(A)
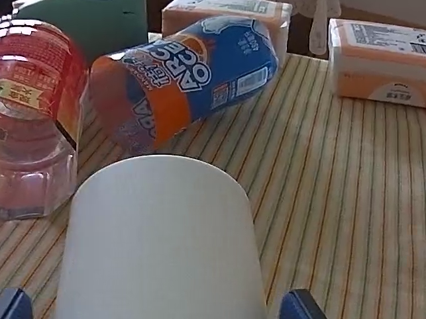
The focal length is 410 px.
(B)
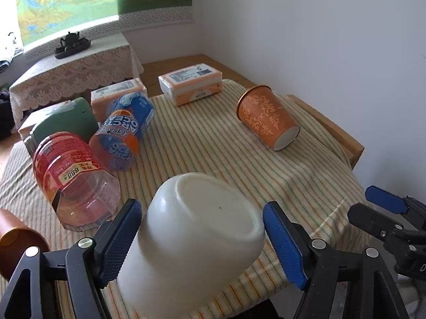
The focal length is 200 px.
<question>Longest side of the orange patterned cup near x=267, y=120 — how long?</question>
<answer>approximately 0.101 m</answer>
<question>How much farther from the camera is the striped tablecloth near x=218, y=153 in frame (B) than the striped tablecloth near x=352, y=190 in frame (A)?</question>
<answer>0.061 m</answer>
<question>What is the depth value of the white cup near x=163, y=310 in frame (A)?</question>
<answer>approximately 0.096 m</answer>
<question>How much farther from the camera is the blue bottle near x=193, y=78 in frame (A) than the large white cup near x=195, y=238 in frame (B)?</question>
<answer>0.151 m</answer>
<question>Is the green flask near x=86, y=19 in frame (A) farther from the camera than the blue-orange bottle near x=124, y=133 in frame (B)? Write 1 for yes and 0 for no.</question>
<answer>1</answer>
